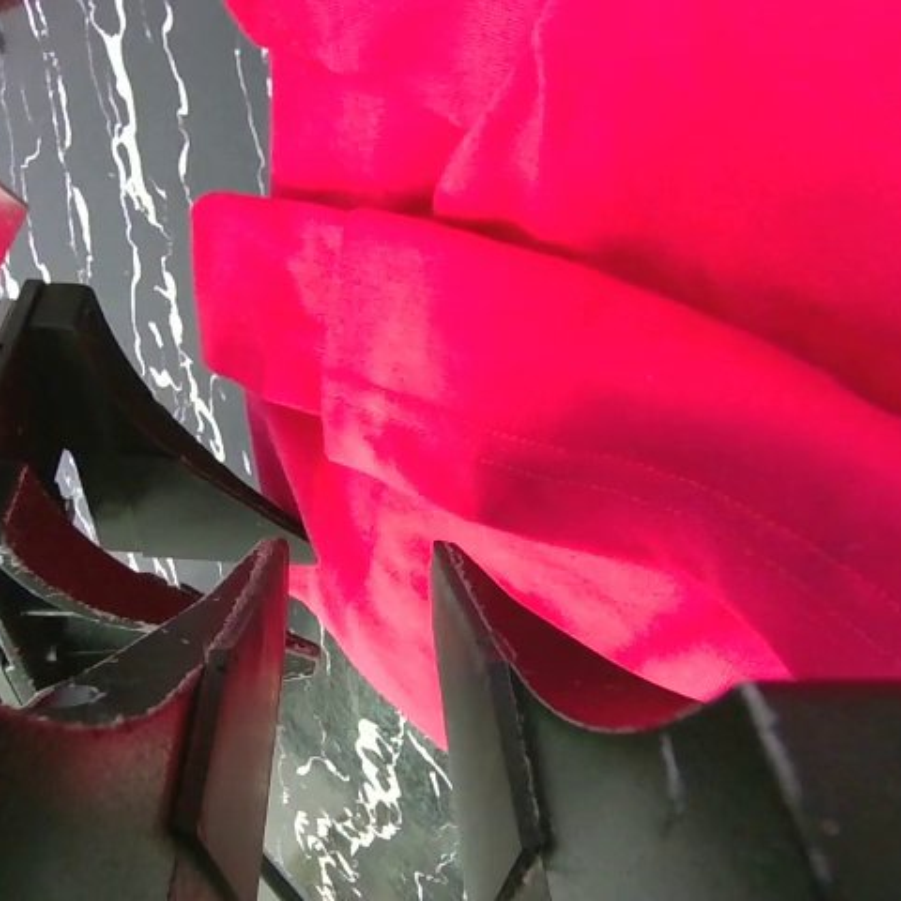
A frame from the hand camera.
The side offset from the fingertips to the cloth at pixel (586, 301) works out to 39 mm right.
Along the tool axis, the cloth at pixel (586, 301) sits beyond the tool tip by 17 mm.
